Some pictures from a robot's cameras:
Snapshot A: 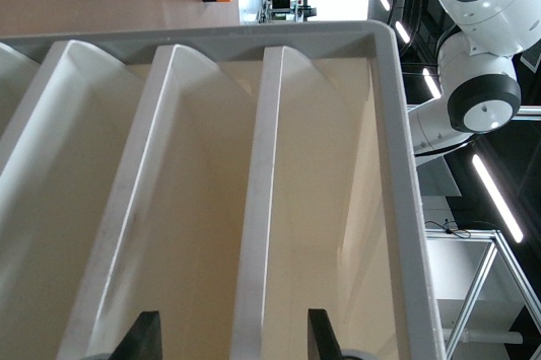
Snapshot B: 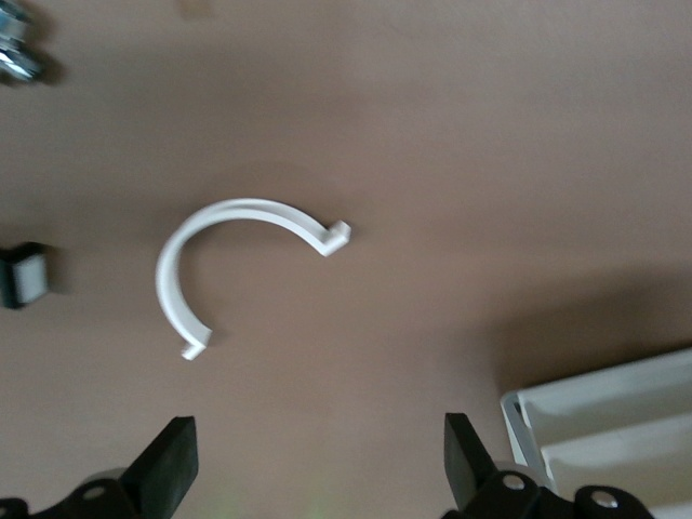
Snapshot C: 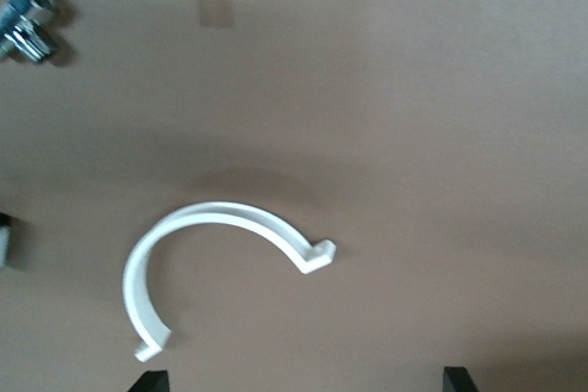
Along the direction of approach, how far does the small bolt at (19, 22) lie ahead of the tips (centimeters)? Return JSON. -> {"value_cm": 14.8}
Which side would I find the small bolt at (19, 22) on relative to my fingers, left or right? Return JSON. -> {"value": "left"}
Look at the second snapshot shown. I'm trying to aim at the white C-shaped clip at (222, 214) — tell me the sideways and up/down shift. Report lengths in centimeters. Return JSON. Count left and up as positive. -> {"left_cm": 9.0, "up_cm": 8.7}
